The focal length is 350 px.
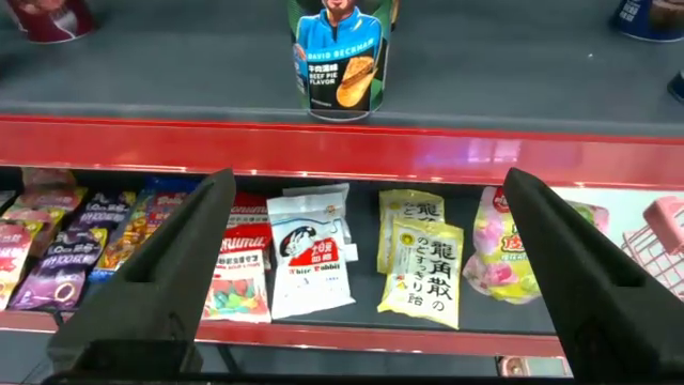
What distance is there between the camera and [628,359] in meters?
0.069

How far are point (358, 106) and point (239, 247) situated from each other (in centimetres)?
44.8

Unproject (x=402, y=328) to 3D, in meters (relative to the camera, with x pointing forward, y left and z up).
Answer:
(0.572, -0.104, -0.217)

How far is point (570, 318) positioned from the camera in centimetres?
8.8

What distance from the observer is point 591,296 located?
0.080m

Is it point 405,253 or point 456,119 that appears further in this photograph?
point 405,253

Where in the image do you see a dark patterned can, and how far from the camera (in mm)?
(338, 54), 217 mm

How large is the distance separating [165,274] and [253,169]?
195 millimetres

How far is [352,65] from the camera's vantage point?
0.732 feet

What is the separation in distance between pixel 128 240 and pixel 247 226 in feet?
0.709

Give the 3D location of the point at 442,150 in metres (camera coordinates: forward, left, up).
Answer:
(0.259, -0.077, 0.033)

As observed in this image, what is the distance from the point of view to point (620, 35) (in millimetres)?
356

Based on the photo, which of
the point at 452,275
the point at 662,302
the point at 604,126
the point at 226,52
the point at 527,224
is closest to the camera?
the point at 662,302

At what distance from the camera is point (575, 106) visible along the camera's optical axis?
26.9cm

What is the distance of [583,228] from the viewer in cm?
9.2

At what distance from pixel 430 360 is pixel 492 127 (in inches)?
32.35

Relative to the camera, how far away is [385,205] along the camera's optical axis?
714mm

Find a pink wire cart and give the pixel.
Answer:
(654, 244)

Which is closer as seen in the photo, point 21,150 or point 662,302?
point 662,302
